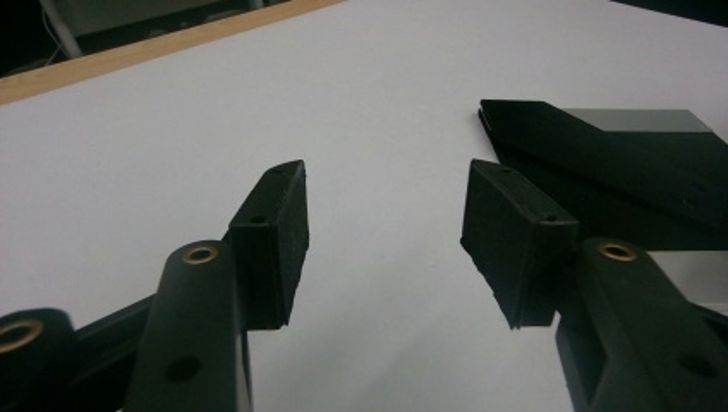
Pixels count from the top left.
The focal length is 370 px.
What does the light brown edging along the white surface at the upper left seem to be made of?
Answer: Wood
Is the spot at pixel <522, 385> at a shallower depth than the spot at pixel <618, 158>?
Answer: Yes
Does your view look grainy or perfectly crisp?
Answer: It looks somewhat grainy and soft.
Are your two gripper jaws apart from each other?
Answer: Yes, there is an open gap between the two jaws.
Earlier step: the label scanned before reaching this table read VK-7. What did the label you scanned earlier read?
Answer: VK-7
